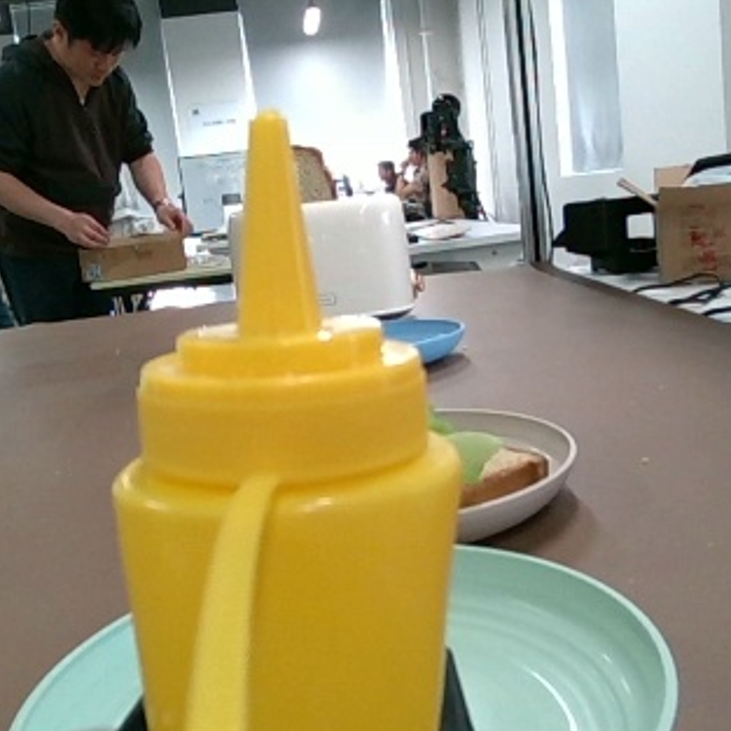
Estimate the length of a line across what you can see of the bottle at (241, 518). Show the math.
Physical size: about 3.7 cm
Edges: (117, 518), (454, 518)
Size in the image = 454 - 117 = 337 px
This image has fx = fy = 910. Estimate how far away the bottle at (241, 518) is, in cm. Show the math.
Distance = focal length * physical size / size in the image = 910 * 3.7 / 337 = 10.0 cm
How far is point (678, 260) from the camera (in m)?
1.287
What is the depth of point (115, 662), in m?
0.315
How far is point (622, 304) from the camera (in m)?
1.113
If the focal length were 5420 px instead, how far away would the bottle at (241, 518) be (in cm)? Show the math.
Distance = focal length * physical size / size in the image = 5420 * 3.7 / 337 = 59.5 cm
